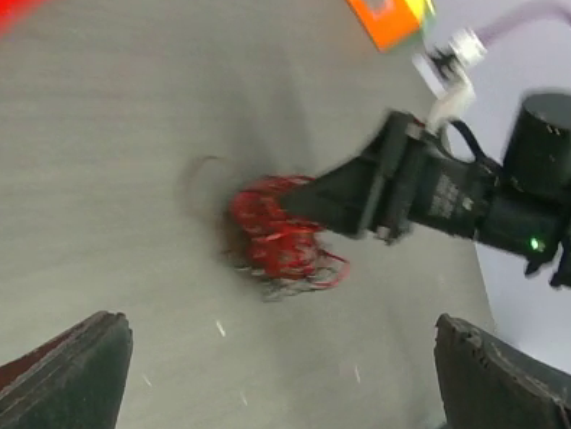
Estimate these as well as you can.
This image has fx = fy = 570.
is pixel (325, 314) more distant from the lens than pixel (73, 373)
(Y/N) Y.
I'm trying to tell which is farther from the camera, pixel (412, 278) or pixel (224, 249). I'd go with pixel (412, 278).
Guess how far pixel (432, 217) is from the lens. Answer in meters. Around 0.438 m.
What distance is pixel (408, 224) from the camera at? Answer in meters. It's roughly 0.451 m from the lens.
How far is pixel (148, 55) from where the picture was taken? Answer in meters. About 0.479 m from the camera.
Tell me how far it is between pixel (73, 373) and pixel (325, 314). Answer in meters. Looks like 0.475 m.
